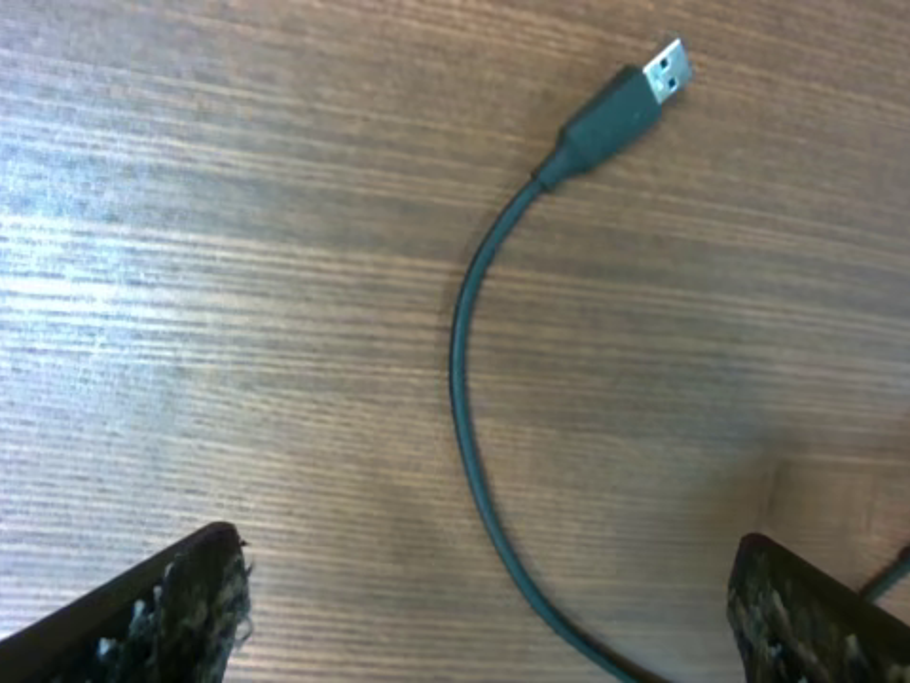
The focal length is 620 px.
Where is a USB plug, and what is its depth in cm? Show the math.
Position in the image: (618, 114)
Edge pixels: (596, 96), (636, 139)
Span in the image = √((636 − 596)² + (139 − 96)²) = 59 px
True span ≈ 1.6 cm
Distance from the camera = focal length × true span ÷ span in the image = 620 × 1.6 ÷ 59 = 16.8 cm
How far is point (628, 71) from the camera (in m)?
0.159
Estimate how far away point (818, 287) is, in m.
0.185
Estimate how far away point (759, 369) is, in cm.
18.1
